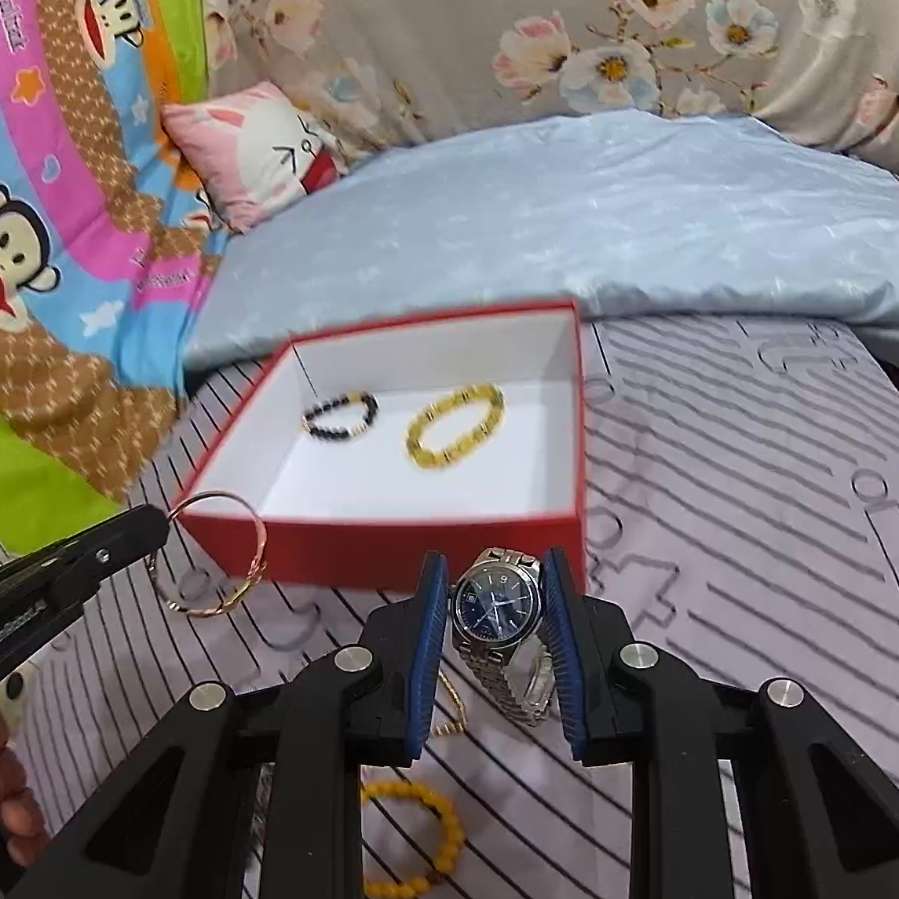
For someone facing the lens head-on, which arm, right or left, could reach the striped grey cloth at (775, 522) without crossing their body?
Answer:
left
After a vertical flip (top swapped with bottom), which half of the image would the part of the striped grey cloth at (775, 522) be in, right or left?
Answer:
right
